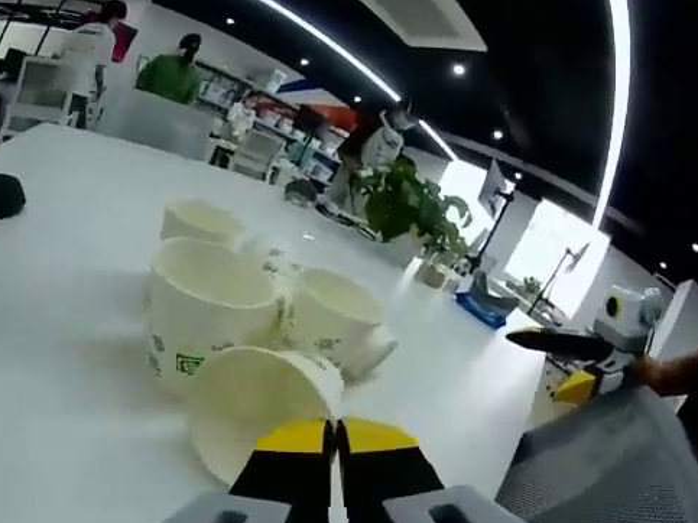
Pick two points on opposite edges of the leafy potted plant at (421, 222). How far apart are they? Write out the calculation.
Real span: about 32.0 cm
Endpoints: (389, 165), (440, 255)
Span in pixels = sqrt((440 - 389)^2 + (255 - 165)^2) = 103 px
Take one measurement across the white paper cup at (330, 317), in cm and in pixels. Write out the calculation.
Real span: about 5.7 cm
Endpoints: (290, 301), (371, 333)
Span in pixels = sqrt((371 - 290)^2 + (333 - 301)^2) = 87 px
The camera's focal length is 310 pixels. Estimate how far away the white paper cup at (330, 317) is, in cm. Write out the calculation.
Distance from the camera = focal length * real span / span in pixels = 310 * 5.7 / 87 = 20.3 cm
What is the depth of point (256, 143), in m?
2.827
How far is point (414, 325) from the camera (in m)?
0.500
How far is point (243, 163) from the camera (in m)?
2.841
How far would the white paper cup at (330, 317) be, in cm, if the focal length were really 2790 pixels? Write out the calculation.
Distance from the camera = focal length * real span / span in pixels = 2790 * 5.7 / 87 = 182.8 cm
